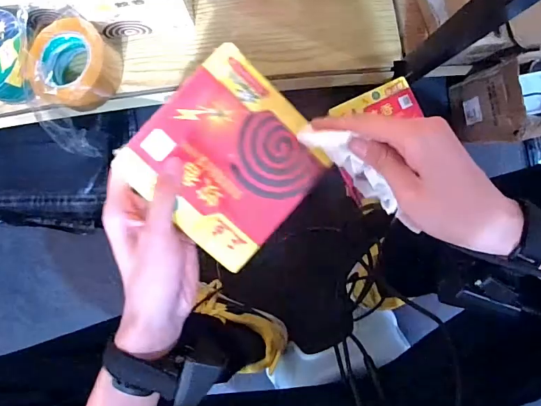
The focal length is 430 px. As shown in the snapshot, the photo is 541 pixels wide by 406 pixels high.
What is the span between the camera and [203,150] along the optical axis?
0.33 m

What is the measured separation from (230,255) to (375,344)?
0.43 meters

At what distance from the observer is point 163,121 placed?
317 millimetres

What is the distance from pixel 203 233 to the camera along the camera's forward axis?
33.5 cm

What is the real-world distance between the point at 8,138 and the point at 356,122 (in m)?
0.72

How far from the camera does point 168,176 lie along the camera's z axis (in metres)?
0.32

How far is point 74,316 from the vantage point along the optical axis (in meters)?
0.78

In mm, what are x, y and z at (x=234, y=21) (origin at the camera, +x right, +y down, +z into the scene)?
(-54, -275, 612)

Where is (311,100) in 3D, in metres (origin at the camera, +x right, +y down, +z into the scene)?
(0.065, -0.161, 0.662)

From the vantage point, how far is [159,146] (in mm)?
316

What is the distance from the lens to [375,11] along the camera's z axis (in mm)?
608

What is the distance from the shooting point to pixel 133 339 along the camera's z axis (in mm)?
303

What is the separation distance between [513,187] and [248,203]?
367mm

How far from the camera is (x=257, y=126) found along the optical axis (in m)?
0.34

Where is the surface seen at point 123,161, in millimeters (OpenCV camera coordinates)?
(-112, -30, 312)
